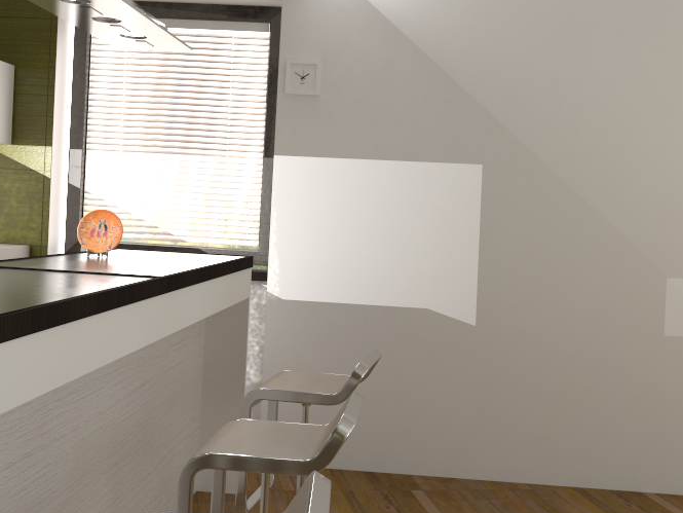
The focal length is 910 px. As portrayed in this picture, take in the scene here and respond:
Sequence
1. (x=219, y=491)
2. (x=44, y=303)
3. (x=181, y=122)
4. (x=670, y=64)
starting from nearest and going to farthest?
(x=44, y=303) → (x=219, y=491) → (x=670, y=64) → (x=181, y=122)

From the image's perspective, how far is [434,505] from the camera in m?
4.34

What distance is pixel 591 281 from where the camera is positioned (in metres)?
4.69

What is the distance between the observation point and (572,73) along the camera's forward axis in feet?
15.3

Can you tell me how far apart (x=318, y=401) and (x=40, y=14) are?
3.04m

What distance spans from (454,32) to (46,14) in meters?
2.23

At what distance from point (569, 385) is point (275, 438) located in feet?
8.59

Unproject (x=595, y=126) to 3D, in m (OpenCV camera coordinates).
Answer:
(1.31, -0.67, 4.65)

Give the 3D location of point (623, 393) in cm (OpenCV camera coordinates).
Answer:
(147, 71, 470)

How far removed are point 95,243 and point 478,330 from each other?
206 cm

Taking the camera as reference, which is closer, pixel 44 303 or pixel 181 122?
pixel 44 303

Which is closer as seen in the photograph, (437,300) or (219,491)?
(219,491)

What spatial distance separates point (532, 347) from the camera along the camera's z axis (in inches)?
186

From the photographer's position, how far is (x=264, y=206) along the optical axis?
5.10m

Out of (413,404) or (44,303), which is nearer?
(44,303)

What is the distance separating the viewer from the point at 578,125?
466cm

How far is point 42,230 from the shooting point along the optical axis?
506 cm

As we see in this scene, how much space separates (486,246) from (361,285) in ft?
2.25

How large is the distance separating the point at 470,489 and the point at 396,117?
1942 millimetres

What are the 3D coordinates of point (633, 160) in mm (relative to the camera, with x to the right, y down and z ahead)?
(1500, -491, 4645)

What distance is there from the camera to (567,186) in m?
4.68

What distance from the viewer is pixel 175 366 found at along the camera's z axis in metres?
3.85

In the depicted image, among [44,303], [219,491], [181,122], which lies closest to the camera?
[44,303]
